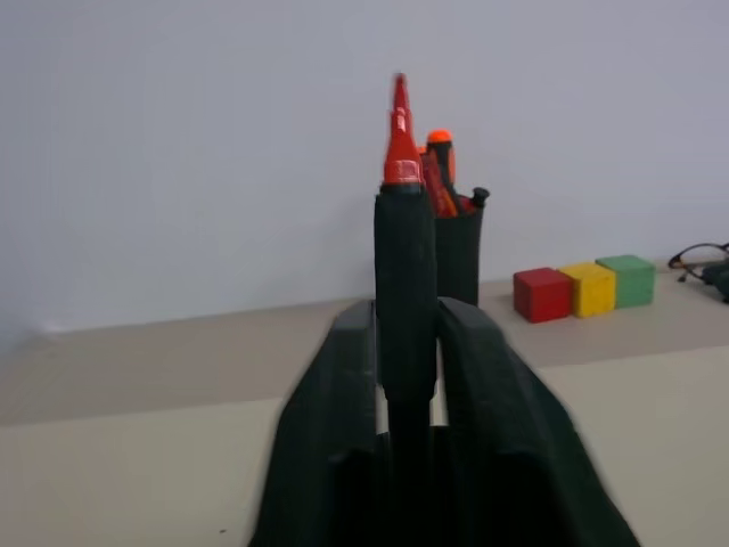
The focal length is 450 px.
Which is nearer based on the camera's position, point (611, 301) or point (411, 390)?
point (411, 390)

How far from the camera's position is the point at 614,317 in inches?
16.50

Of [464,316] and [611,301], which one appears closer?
[464,316]

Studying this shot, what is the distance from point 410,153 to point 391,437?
0.061 m

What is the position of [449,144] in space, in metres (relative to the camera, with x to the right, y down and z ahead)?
(0.075, -0.115, 0.397)

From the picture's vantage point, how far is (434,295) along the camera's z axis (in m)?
0.095

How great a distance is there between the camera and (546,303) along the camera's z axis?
1.401 ft

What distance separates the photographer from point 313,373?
0.240 ft

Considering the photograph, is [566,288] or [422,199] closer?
[422,199]

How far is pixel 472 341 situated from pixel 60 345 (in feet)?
1.835

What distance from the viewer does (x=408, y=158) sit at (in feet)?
0.328

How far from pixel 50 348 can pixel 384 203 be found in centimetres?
54.9

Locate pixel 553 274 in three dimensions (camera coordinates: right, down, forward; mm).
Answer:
(183, -1, 436)

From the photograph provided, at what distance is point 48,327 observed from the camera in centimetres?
52.7

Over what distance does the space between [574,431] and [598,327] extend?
0.390 meters

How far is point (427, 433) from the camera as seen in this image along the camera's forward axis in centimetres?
9.3

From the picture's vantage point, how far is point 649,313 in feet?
1.369

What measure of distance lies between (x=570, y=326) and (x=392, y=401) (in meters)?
0.371

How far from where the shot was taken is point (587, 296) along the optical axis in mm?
424

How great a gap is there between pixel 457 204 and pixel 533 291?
11.5 centimetres

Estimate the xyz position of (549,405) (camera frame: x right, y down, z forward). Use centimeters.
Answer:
(2.7, 1.9, 6.6)
